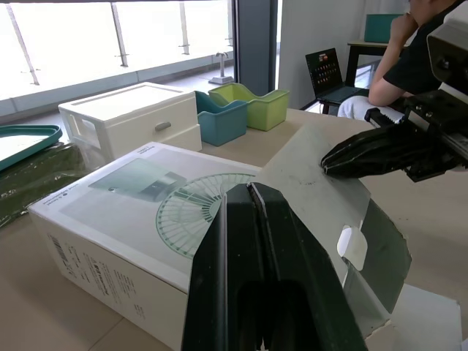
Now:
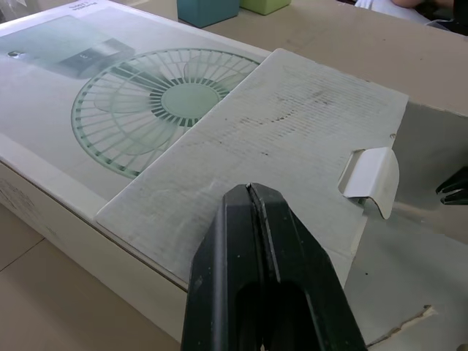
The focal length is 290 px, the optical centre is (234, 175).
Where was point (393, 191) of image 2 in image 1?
[364, 257]
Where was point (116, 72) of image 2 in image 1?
[177, 195]
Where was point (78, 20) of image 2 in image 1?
[145, 161]
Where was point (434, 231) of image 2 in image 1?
[421, 290]
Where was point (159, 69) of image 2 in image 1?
[204, 190]
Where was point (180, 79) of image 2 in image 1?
[219, 196]
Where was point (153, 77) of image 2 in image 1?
[201, 196]
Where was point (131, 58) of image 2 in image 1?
[185, 185]
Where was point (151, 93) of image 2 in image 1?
[202, 207]
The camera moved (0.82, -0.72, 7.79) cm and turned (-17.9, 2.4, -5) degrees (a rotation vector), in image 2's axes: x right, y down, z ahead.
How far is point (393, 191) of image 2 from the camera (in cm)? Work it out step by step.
Same point in image 1: (364, 257)
Lens distortion: small
Without the rotation = (364, 257) rotated by (17.9, -2.4, 5) degrees = (341, 174)
Shift in x = 341 - 393 = -52 px
Pixels from centre = 341 - 234 = 107 px
Depth = (focal length × move right - pixels from centre × move ahead) / shift = (290 × 0.82 - 107 × 7.79) / (-52) = (237.8 - 833.53) / (-52) = -595.73 / (-52) = 11.5 cm
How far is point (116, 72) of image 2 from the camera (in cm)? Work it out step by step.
Same point in image 1: (177, 195)
Lens distortion: small
Without the rotation = (177, 195) rotated by (17.9, -2.4, 5) degrees = (165, 97)
Shift in x = 165 - 116 = 49 px
Pixels from centre = 165 - 234 = -69 px
Depth = (focal length × move right - pixels from centre × move ahead) / shift = (290 × 0.82 - (-69) × 7.79) / 49 = (237.8 - (-537.51)) / 49 = 775.31 / 49 = 15.8 cm
